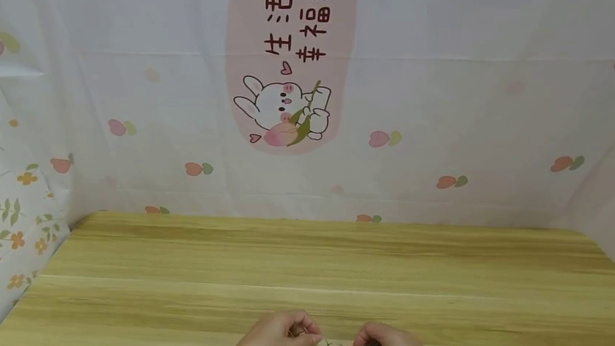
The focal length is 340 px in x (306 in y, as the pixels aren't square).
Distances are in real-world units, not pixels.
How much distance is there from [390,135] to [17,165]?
22.79 inches

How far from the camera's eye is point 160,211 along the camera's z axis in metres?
0.672

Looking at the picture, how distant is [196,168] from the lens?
606 mm

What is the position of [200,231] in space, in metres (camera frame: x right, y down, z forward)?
(-0.208, 0.126, 0.646)

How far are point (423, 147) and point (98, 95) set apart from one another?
518 millimetres

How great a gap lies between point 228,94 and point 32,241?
0.419 meters

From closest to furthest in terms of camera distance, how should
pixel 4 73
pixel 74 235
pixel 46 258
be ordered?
pixel 4 73 < pixel 46 258 < pixel 74 235

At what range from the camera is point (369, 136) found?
0.566m

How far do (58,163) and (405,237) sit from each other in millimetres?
628

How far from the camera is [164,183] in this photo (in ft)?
2.065

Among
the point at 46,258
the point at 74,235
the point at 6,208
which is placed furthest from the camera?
the point at 74,235

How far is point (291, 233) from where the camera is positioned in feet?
2.158

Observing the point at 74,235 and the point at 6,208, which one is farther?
the point at 74,235

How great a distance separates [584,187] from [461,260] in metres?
0.255

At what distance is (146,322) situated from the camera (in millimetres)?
473

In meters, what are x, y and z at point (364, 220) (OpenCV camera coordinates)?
(0.113, 0.107, 0.703)

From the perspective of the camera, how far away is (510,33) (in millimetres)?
462

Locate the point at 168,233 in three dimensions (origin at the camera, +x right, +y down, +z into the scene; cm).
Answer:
(-26.8, 12.9, 63.2)

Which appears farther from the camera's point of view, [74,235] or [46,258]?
[74,235]

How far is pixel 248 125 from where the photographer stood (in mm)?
553

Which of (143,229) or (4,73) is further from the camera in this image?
(143,229)

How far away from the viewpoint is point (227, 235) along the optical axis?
64.1 cm

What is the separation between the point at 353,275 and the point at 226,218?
282 millimetres
